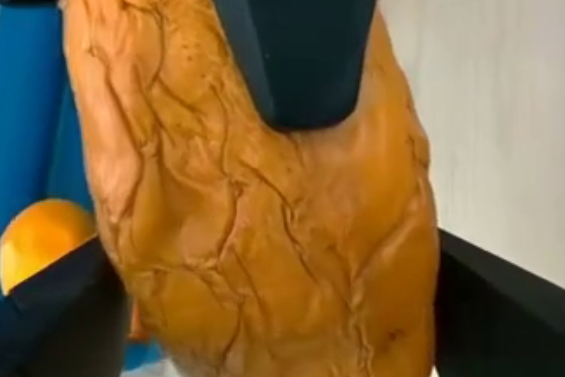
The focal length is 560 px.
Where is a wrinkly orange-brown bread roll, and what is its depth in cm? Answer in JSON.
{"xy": [249, 210], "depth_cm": 7.2}
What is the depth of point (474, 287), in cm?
8.1
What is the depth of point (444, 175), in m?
0.29
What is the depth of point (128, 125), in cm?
7.4
